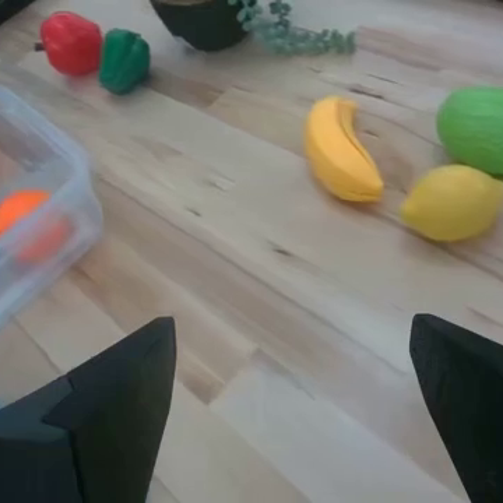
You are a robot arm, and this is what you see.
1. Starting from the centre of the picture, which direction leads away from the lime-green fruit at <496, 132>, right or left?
Left
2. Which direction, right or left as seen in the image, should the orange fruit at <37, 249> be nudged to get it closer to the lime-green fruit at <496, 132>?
Right
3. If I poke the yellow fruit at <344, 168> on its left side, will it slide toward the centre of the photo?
No
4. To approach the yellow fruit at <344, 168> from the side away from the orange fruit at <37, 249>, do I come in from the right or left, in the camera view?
Right
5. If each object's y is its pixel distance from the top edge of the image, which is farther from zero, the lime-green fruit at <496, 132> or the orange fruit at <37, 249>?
The orange fruit
